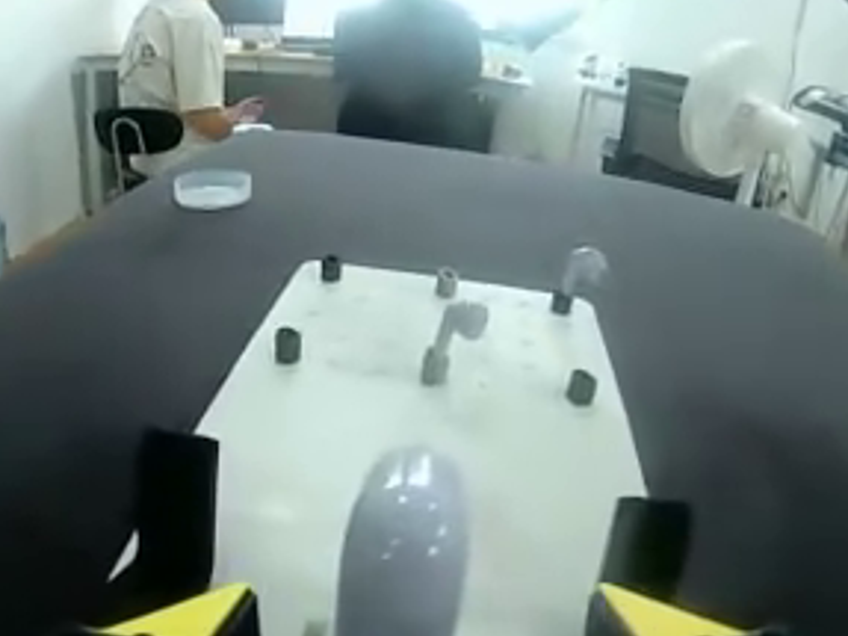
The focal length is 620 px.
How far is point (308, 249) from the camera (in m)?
0.371
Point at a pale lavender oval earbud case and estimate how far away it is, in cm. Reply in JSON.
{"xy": [400, 578], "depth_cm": 10.2}
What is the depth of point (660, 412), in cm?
25.6
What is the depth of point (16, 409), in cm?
21.0
